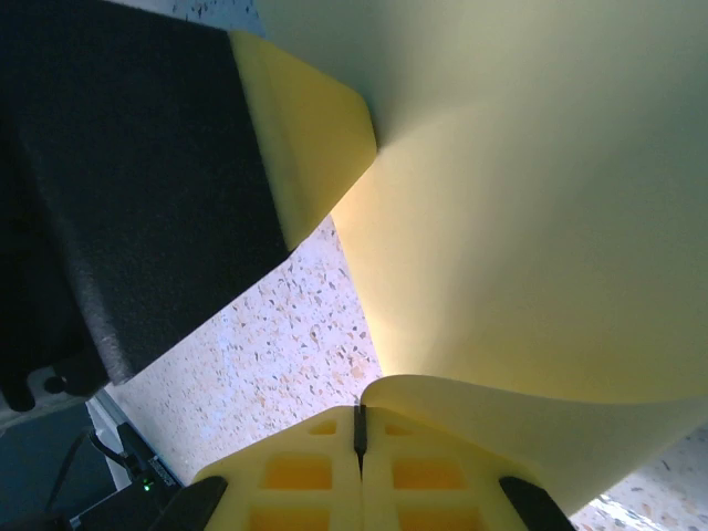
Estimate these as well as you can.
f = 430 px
Judging by eye, point (672, 329) is 71 mm from the camera.
The z-distance from the camera to point (95, 241) is 62 mm.
Of point (569, 64) and point (315, 17), the one in front from the camera's view is point (569, 64).
